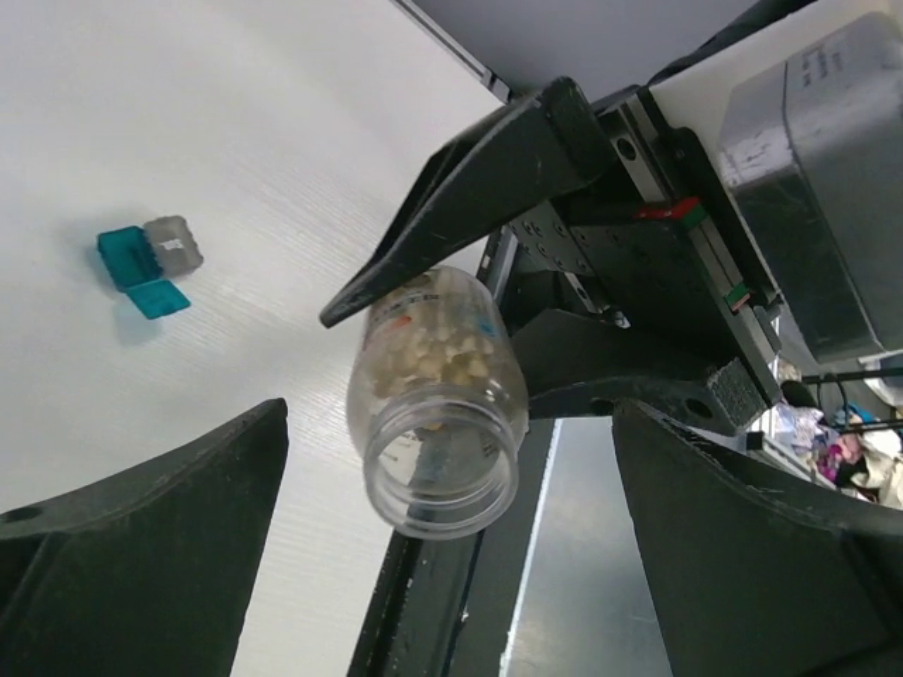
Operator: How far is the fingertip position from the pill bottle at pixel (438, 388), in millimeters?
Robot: 17 millimeters
